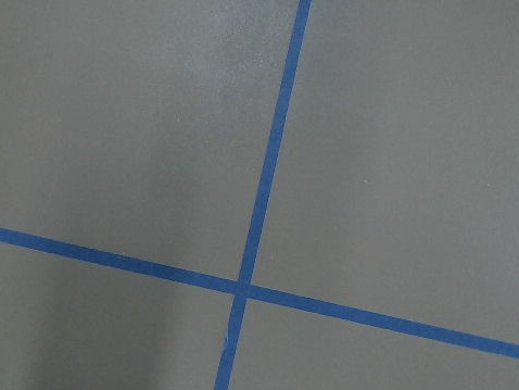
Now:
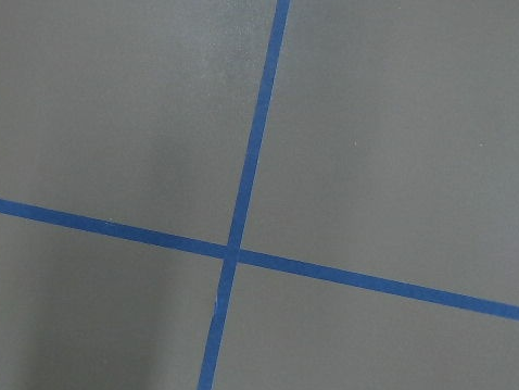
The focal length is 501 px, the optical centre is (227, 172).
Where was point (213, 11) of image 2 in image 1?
[227, 48]
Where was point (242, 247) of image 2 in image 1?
[253, 282]
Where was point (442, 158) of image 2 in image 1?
[448, 197]
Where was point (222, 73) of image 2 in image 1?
[235, 109]
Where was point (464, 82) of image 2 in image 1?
[470, 122]
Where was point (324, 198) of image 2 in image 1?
[333, 235]
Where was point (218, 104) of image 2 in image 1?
[231, 140]
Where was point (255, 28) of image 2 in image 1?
[268, 66]
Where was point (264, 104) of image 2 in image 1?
[276, 141]
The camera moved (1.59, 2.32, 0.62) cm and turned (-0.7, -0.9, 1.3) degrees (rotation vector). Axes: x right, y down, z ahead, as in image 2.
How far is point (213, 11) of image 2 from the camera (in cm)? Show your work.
In image 1: (227, 48)
Lens distortion: small
With the camera's turn undone = (227, 48) rotated by (0.7, 0.9, -1.3) degrees = (232, 41)
Parallax in y = 41 - 11 = 30 px
Pixels from centre = 41 - 172 = -131 px
Depth = (focal length * move down - pixels from centre * move ahead) / parallax = (501 * 2.32 - (-131) * 0.62) / 30 = (1162.32 - (-81.22)) / 30 = 1243.54 / 30 = 41.5 cm
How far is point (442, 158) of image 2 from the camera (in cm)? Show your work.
In image 1: (448, 197)
Lens distortion: small
With the camera's turn undone = (448, 197) rotated by (0.7, 0.9, -1.3) degrees = (458, 186)
Parallax in y = 186 - 158 = 28 px
Pixels from centre = 186 - 172 = 14 px
Depth = (focal length * move down - pixels from centre * move ahead) / parallax = (501 * 2.32 - 14 * 0.62) / 28 = (1162.32 - 8.68) / 28 = 1153.64 / 28 = 41.2 cm
